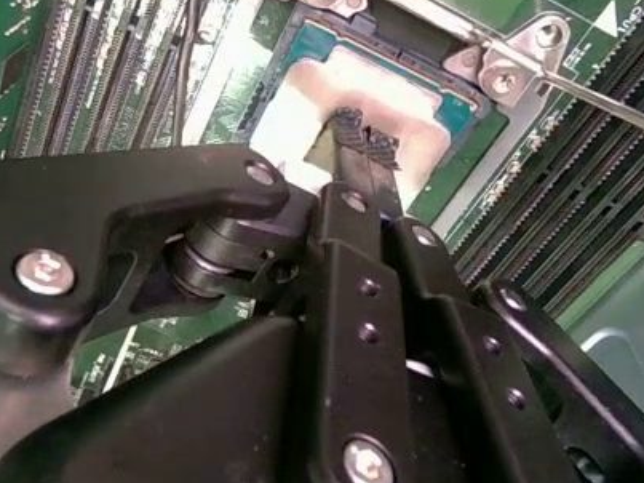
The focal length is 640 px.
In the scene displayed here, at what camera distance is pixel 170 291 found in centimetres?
10.7

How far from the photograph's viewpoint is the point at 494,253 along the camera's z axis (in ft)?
0.58

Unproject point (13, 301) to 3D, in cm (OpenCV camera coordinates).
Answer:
(-3.1, 0.6, 6.4)

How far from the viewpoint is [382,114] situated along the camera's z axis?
0.15 m

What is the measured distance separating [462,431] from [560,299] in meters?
0.11

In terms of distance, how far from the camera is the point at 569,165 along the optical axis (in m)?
0.16

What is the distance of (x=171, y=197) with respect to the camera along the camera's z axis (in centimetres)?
9.3

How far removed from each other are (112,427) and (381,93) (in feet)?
0.34

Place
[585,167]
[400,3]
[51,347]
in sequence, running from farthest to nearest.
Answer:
1. [585,167]
2. [400,3]
3. [51,347]

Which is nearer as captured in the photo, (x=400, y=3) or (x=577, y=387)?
(x=577, y=387)

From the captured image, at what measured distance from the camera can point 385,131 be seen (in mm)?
152

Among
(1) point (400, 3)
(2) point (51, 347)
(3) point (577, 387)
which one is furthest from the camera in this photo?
(1) point (400, 3)

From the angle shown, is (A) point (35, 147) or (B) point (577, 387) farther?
(A) point (35, 147)

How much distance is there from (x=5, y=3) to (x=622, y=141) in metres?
0.14

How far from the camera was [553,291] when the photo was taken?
185mm

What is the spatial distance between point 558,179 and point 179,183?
0.11 meters

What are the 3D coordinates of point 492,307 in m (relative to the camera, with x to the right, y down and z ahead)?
(0.031, 0.012, 0.117)

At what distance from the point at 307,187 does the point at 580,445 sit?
0.07 meters

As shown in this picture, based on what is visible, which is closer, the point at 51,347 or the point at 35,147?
the point at 51,347

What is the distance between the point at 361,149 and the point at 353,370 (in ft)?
0.26

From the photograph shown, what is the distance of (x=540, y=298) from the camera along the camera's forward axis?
0.613 ft

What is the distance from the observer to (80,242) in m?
0.08

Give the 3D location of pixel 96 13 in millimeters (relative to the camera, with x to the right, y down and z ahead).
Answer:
(-51, -52, 139)
